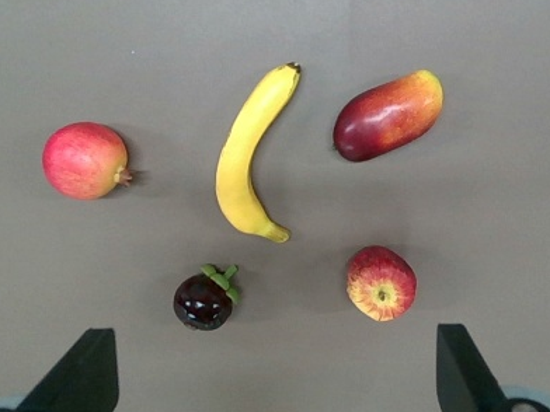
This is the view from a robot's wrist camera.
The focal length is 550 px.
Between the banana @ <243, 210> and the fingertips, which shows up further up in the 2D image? The banana @ <243, 210>
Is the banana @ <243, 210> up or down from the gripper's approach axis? down
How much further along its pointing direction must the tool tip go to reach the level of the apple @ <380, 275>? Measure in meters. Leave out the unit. 0.369
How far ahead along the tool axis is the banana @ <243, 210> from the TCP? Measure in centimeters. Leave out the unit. 39.1
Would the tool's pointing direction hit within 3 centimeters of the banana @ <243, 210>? No
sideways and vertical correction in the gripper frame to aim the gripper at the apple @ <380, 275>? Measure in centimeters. right: 7.6; down: 11.2
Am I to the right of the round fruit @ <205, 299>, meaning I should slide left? Yes
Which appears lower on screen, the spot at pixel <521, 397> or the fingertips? The spot at pixel <521, 397>
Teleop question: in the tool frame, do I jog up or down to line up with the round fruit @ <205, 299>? down
